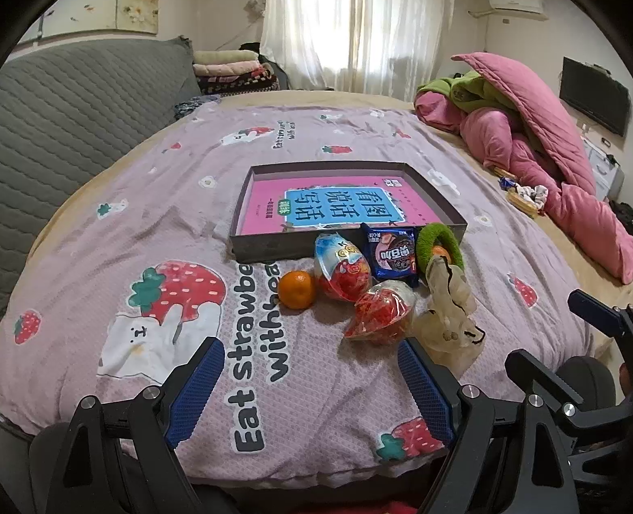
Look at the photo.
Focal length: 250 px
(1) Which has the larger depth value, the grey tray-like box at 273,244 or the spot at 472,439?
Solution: grey tray-like box at 273,244
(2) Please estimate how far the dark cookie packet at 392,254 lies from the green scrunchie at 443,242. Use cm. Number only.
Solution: 7.6
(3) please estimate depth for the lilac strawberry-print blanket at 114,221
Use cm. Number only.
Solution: 33.9
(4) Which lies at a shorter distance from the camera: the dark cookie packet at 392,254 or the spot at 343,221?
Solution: dark cookie packet at 392,254
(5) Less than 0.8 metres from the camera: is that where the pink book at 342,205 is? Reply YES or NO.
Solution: YES
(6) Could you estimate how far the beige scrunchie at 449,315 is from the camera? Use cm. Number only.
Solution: 15.8
